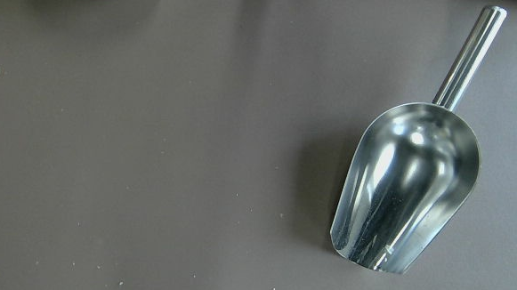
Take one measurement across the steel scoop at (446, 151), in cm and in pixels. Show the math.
Real size ~ 8.5 cm
Opposite edges: (393, 108), (476, 176)
Size in pixels = sqrt((476 - 393)**2 + (176 - 108)**2) = 107 px
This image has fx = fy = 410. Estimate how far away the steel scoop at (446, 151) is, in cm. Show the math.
Distance = focal length * real size / size in pixels = 410 * 8.5 / 107 = 32.6 cm
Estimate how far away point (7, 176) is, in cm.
37.5
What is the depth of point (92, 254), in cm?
36.4
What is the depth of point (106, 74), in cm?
38.7
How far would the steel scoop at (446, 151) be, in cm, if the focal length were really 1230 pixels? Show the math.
Distance = focal length * real size / size in pixels = 1230 * 8.5 / 107 = 97.7 cm
